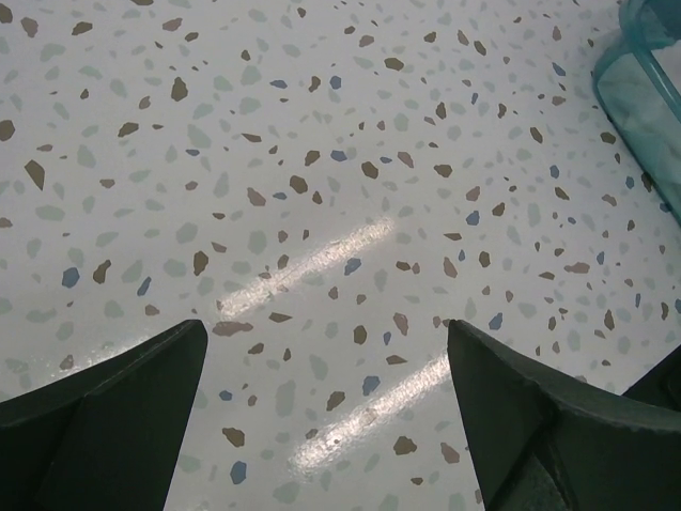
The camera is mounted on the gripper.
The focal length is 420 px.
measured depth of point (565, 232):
0.428 m.
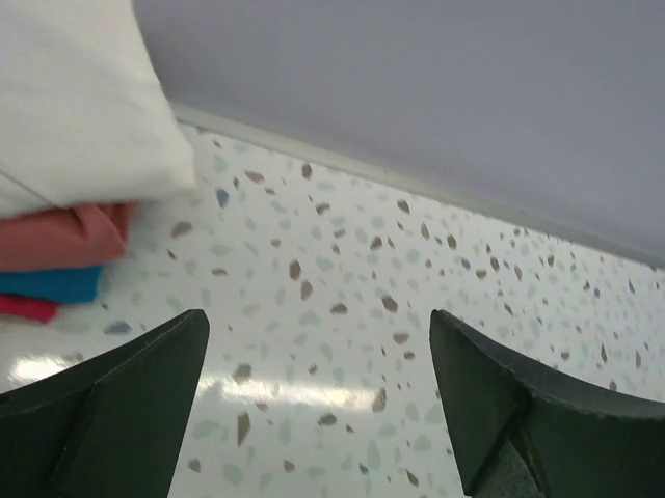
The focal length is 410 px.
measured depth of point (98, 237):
0.270 m.
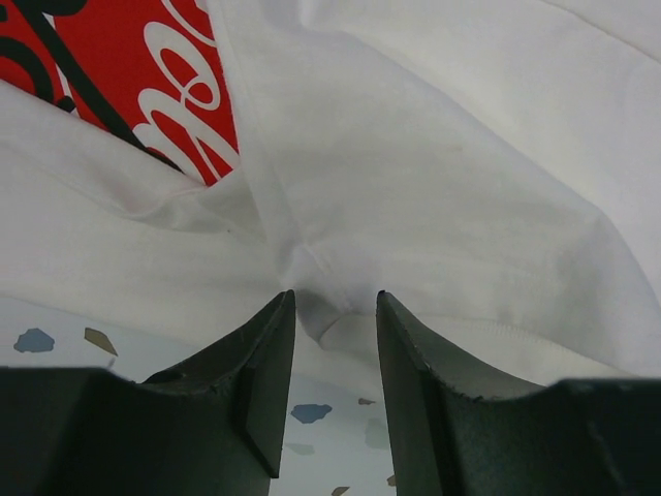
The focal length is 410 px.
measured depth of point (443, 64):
0.167 m.
